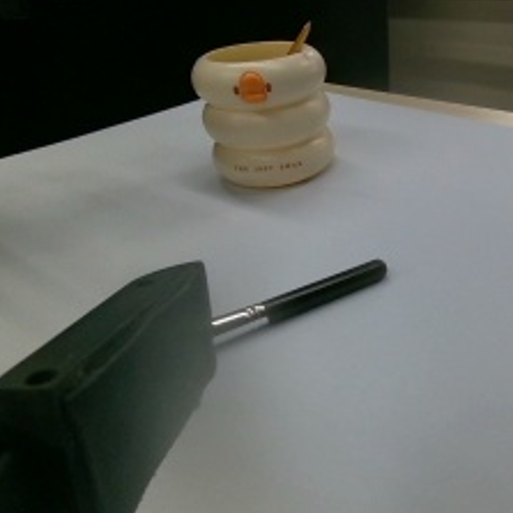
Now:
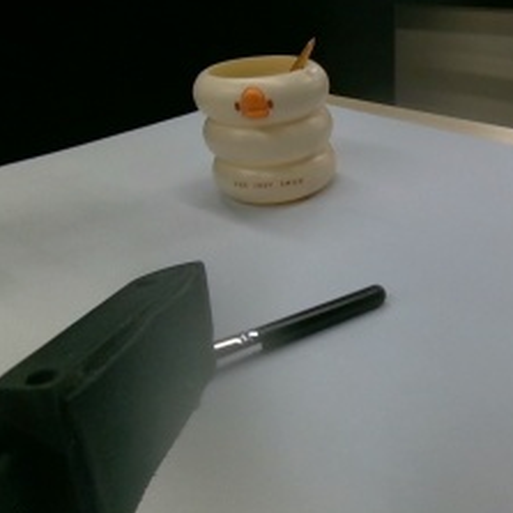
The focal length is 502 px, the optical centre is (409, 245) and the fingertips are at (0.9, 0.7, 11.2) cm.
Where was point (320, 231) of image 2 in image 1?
[321, 211]
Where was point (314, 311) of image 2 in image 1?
[316, 286]
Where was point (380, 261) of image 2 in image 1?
[380, 238]
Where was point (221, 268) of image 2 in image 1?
[223, 251]
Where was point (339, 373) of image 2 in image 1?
[343, 344]
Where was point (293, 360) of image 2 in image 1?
[298, 333]
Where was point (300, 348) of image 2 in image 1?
[305, 321]
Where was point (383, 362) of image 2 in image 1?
[385, 332]
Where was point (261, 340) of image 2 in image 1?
[267, 314]
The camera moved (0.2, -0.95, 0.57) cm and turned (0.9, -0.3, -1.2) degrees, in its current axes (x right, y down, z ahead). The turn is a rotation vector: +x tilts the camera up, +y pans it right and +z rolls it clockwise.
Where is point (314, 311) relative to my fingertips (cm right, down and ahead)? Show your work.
Match in image 1: (316, 286)
Lens distortion: small
With the camera's turn undone = (316, 286) rotated by (-0.9, 0.3, 1.2) degrees = (318, 292)
Parallax in y = 292 - 311 = -19 px
Pixels from centre = 292 - 245 = 47 px
Depth = (focal length * move down - pixels from centre * move ahead) / parallax = (502 * (-0.95) - 47 * 0.57) / (-19) = (-476.9 - 26.79) / (-19) = -503.69 / (-19) = 26.5 cm
Right of the camera = (x - centre x) * depth / focal length = (314 - 409) * 26.5 / 502 = -5.0 cm
Down from the camera = (y - centre y) * depth / focal length = (311 - 245) * 26.5 / 502 = 3.5 cm
Offset = (right, down, depth) - fingertips = (-5.0, 3.5, 26.5) - (0.9, 0.7, 11.2) = (-5.9, 2.8, 15.3) cm
Between the fingers? no
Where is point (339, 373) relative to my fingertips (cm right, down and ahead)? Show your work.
Match in image 1: (343, 344)
Lens distortion: small
With the camera's turn undone = (343, 344) rotated by (-0.9, 0.3, 1.2) degrees = (343, 351)
Parallax in y = 351 - 373 = -22 px
Pixels from centre = 351 - 245 = 106 px
Depth = (focal length * move down - pixels from centre * move ahead) / parallax = (502 * (-0.95) - 106 * 0.57) / (-22) = (-476.9 - 60.42) / (-22) = -537.32 / (-22) = 24.4 cm
Right of the camera = (x - centre x) * depth / focal length = (339 - 409) * 24.4 / 502 = -3.4 cm
Down from the camera = (y - centre y) * depth / focal length = (373 - 245) * 24.4 / 502 = 6.2 cm
Offset = (right, down, depth) - fingertips = (-3.4, 6.2, 24.4) - (0.9, 0.7, 11.2) = (-4.3, 5.5, 13.2) cm
Between the fingers? no
